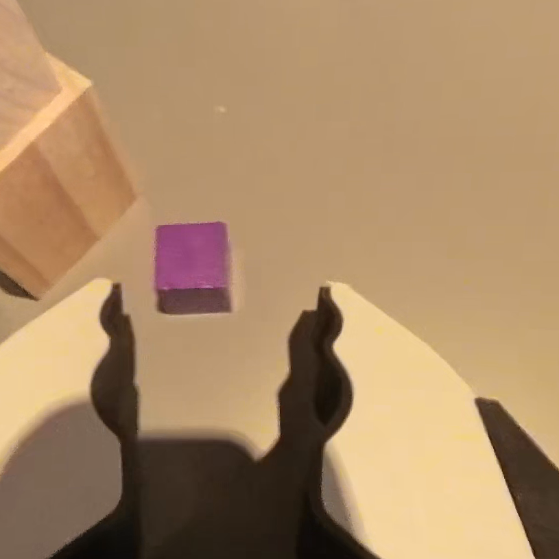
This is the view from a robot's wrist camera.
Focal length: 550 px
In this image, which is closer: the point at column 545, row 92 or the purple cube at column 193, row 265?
The purple cube at column 193, row 265.
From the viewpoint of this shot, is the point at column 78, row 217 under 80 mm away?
No.
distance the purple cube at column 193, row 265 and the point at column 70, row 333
57 mm.
